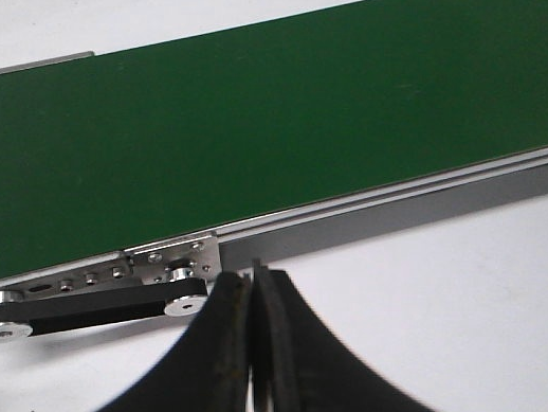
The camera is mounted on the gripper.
**Question:** Estimate depth: the surface at <188, 404>.
A) 98 millimetres B) 62 millimetres
**Answer:** B

**Question:** the surface at <260, 0> or the surface at <87, 314> nearer to camera
A) the surface at <260, 0> B) the surface at <87, 314>
**Answer:** B

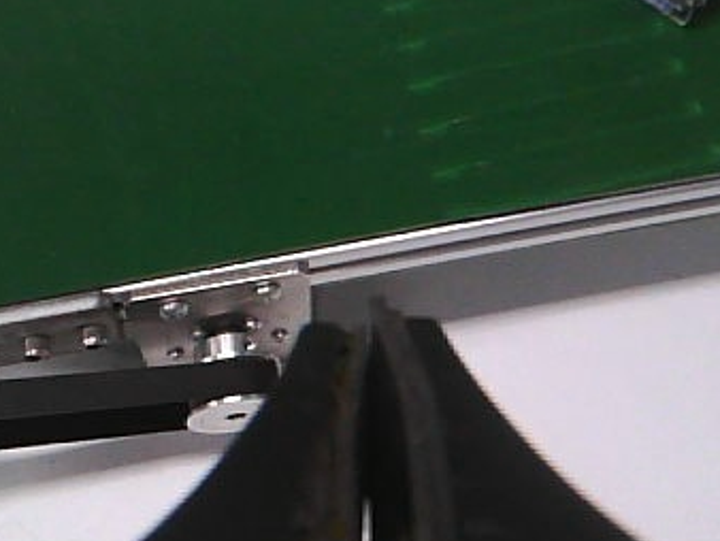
**Question:** Estimate depth: the surface at <235, 71>.
A) 297 millimetres B) 1210 millimetres C) 600 millimetres
**Answer:** A

**Question:** the surface at <344, 384> or the surface at <175, 314> nearer to camera
A) the surface at <175, 314> B) the surface at <344, 384>
**Answer:** B

